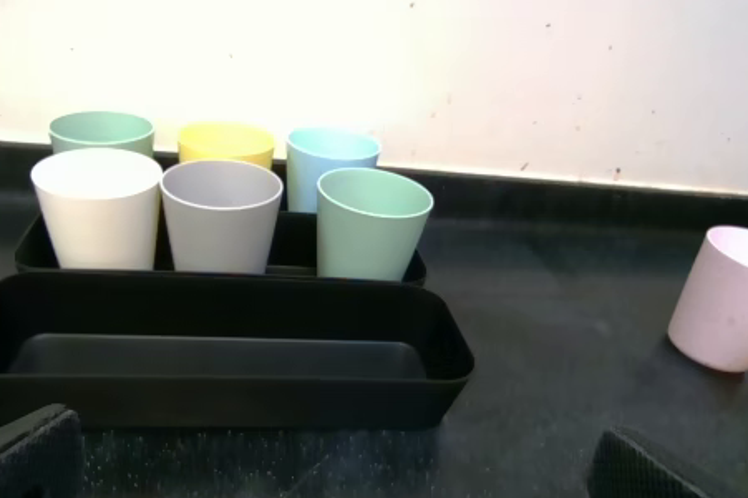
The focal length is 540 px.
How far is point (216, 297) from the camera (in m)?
0.33
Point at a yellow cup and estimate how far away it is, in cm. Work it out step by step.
Position in the image: (211, 140)
Edges: (179, 140), (273, 147)
Span in pixels = √((273 − 179)² + (147 − 140)²) = 94 px
Real span ≈ 7.1 cm
Depth = focal length × real span ÷ span in pixels = 540 × 7.1 ÷ 94 = 40.8 cm
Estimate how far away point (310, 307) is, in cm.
33.7
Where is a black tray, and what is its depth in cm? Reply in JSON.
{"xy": [160, 351], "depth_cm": 32.9}
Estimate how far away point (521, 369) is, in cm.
34.9
